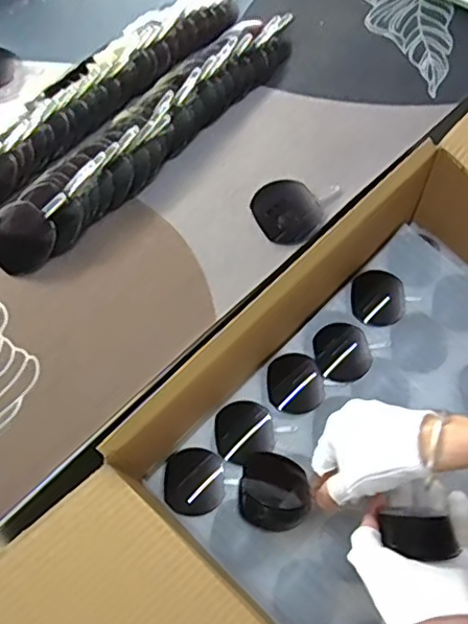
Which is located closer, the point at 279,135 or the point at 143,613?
the point at 143,613

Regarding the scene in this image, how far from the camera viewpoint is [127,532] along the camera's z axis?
0.453m

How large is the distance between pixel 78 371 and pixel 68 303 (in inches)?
2.37

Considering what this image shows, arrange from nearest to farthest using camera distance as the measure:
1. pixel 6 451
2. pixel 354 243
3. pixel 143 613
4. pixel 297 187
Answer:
pixel 143 613 → pixel 6 451 → pixel 297 187 → pixel 354 243

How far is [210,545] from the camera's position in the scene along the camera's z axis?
55.0 centimetres

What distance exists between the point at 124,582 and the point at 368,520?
18.9 centimetres

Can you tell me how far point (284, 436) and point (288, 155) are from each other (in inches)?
10.38

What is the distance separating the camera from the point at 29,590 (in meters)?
0.433

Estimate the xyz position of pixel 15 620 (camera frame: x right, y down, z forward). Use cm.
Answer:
(-15.2, 21.4, 42.3)

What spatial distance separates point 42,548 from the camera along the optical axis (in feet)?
1.471

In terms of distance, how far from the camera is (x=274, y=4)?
66.5cm

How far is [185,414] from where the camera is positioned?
617 mm

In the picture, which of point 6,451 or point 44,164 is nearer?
point 6,451

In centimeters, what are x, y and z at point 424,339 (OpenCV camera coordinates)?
(20.0, 2.8, 63.2)

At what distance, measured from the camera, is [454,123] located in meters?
0.593

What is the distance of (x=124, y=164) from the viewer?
0.573 m

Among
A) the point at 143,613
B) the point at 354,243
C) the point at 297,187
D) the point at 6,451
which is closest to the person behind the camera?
the point at 143,613

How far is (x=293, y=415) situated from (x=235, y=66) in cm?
33.7

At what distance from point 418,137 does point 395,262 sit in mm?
137

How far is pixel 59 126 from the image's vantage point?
1.971 ft

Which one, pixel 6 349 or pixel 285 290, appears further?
pixel 285 290

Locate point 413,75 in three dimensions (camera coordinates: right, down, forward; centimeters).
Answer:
(17.6, -22.8, 61.9)

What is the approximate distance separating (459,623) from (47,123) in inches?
20.97
